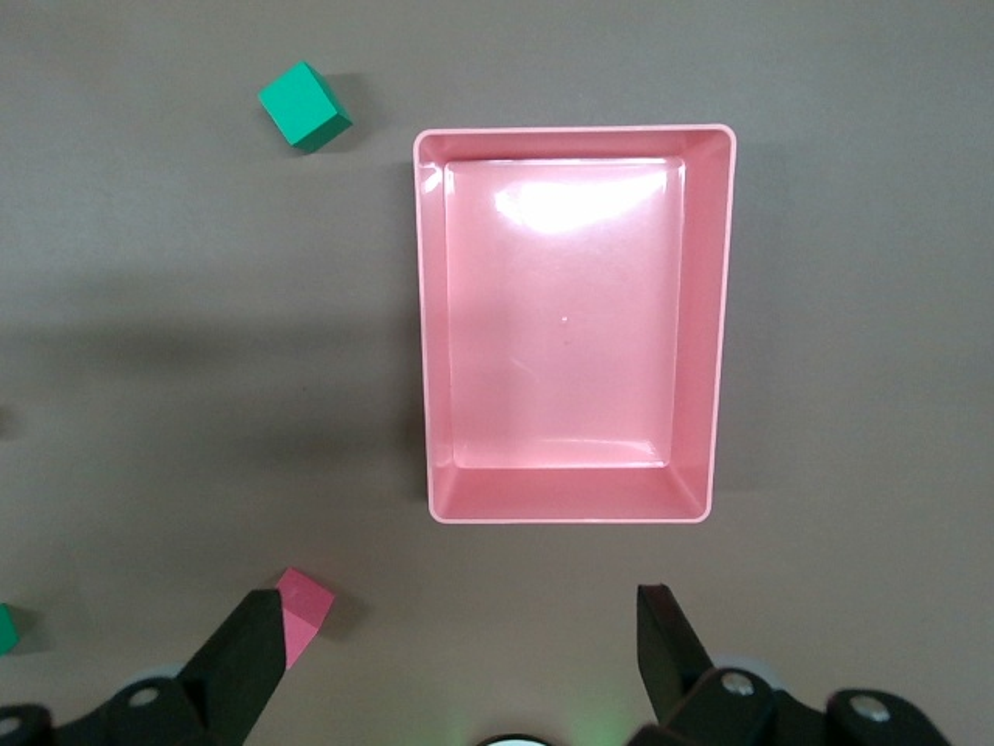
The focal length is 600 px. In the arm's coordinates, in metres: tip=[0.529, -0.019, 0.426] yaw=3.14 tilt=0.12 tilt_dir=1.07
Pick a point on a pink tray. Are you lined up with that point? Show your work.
Pink tray: pixel (575, 244)
Where the gripper would land: (510, 339)
Error right in the picture ≈ 0.061 m
Error up in the picture ≈ 0.088 m
Picture right, in the arm's axes = (cos(yaw), sin(yaw)) = (cos(3.14), sin(3.14)) = (-1.000, 0.002)
Picture up, in the arm's axes = (-sin(yaw), cos(yaw)) = (-0.002, -1.000)
Move = error right * picture right + error up * picture up = 0.061 * (-1.000, 0.002) + 0.088 * (-0.002, -1.000) = (-0.061, -0.088) m
New position = tip + move = (0.529, -0.019) + (-0.061, -0.088) = (0.468, -0.107) m
Length of the move = sqrt((-0.061)^2 + (-0.088)^2) = 0.107 m
Lined up (within 0.02 m)? 0.107 >= 0.02, so no
